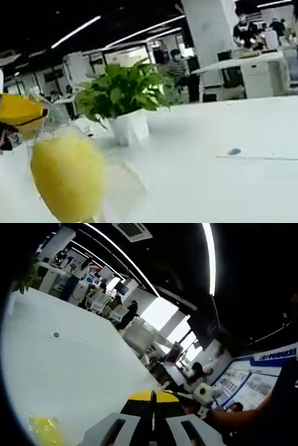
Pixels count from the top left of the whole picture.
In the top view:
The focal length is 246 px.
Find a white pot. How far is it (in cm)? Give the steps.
Location: (130, 129)
Edge pixels: (114, 135), (147, 125)
Size in pixels = sqrt((147 - 114)^2 + (135 - 125)^2) = 34 px
Real size: about 13.9 cm
Depth = focal length * real size / size in pixels = 246 * 13.9 / 34 = 100.6 cm
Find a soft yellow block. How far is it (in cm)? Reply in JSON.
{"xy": [69, 177], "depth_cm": 18.4}
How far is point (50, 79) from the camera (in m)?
5.80
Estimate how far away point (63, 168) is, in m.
0.18
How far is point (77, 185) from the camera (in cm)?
18.4
